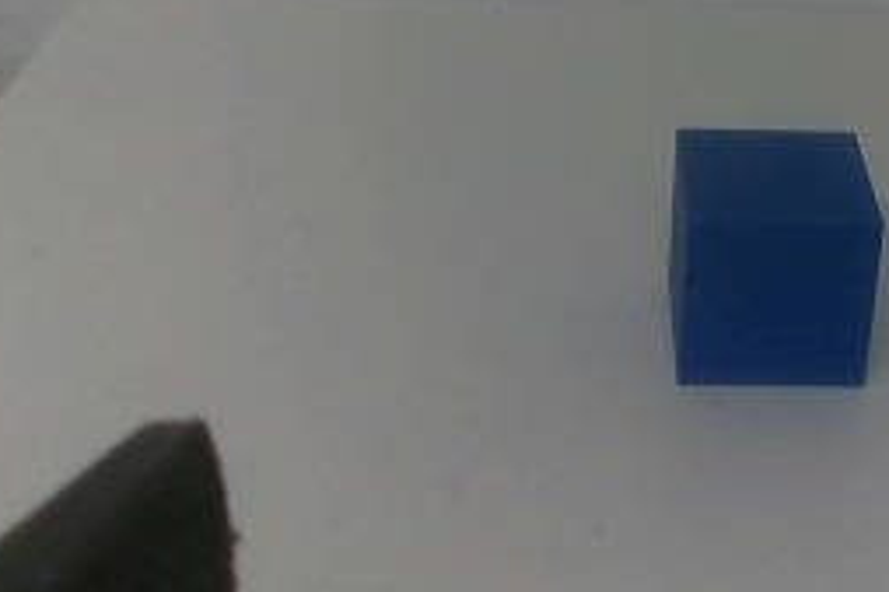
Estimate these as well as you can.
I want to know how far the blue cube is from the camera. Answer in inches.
roughly 15.3 in
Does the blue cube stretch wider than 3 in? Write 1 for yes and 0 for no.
0
